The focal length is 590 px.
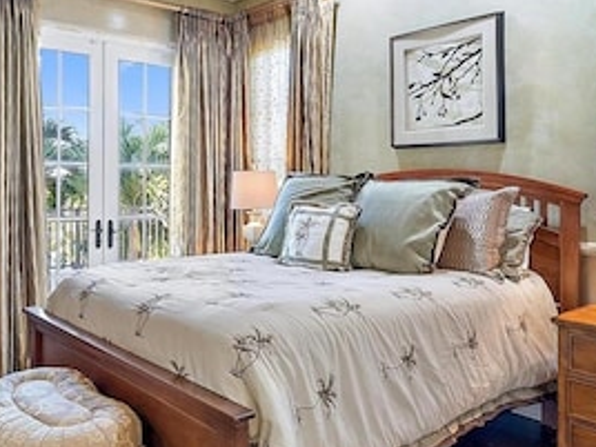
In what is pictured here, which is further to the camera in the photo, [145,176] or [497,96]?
[145,176]

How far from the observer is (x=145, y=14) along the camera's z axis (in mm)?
4536

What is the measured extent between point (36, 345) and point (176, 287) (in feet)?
2.79

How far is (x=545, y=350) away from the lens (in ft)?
9.38

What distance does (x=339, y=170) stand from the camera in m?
4.26

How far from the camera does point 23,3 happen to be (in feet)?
12.2

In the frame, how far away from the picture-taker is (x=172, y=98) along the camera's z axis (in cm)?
472

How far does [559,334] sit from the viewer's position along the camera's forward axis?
8.47 feet

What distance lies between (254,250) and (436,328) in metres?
1.44

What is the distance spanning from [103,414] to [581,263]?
7.82ft

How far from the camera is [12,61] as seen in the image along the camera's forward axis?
3.66 m

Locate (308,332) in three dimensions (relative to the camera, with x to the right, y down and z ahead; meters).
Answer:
(0.02, 0.34, 1.89)

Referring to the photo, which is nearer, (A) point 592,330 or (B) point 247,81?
(A) point 592,330

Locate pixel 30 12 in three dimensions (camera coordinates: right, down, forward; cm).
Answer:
(-180, -141, 374)

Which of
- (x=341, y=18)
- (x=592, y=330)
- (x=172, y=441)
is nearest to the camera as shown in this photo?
(x=172, y=441)

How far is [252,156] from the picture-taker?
493 centimetres

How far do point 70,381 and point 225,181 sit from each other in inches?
116

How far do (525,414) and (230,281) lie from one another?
1.86m

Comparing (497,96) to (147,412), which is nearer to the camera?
(147,412)

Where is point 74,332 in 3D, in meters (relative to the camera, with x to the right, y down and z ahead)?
(-0.91, 0.44, 2.32)

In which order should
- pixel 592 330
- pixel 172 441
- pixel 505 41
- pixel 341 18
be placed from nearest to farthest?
1. pixel 172 441
2. pixel 592 330
3. pixel 505 41
4. pixel 341 18

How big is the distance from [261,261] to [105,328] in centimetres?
112

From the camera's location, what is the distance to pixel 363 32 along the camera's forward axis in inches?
160
